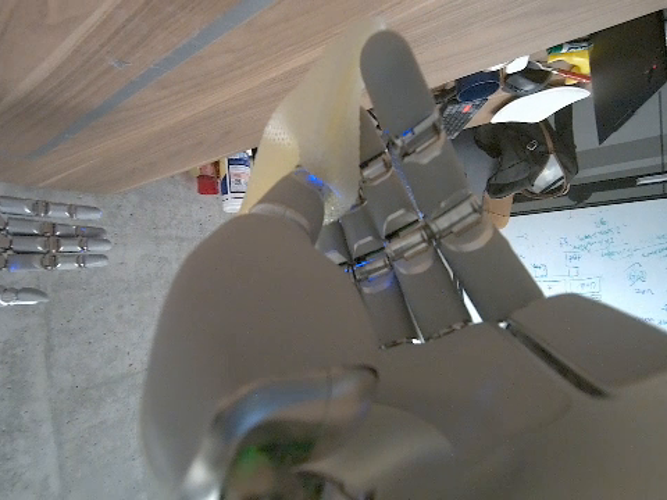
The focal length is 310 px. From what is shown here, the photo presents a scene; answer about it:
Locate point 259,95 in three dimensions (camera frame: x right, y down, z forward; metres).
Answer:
(-0.107, -0.203, 0.450)

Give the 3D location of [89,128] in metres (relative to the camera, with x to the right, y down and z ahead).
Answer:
(-0.391, -0.178, 0.493)

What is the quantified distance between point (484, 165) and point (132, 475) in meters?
1.788

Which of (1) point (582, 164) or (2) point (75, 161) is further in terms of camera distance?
(1) point (582, 164)

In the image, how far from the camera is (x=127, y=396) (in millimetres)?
886

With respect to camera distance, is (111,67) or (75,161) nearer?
(111,67)

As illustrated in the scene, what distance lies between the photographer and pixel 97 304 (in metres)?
0.840

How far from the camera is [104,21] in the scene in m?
0.295

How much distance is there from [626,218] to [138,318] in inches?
83.96

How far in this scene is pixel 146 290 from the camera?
3.162 ft

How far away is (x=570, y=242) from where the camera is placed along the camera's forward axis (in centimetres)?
163.5

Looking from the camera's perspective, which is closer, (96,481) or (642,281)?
(96,481)

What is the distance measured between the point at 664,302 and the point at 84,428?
7.609 feet

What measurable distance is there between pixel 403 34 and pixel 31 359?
3.239 ft

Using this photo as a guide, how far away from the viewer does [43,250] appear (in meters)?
0.352

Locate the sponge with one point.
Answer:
(307, 128)

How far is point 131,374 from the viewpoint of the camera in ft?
2.964

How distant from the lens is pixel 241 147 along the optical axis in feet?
2.090
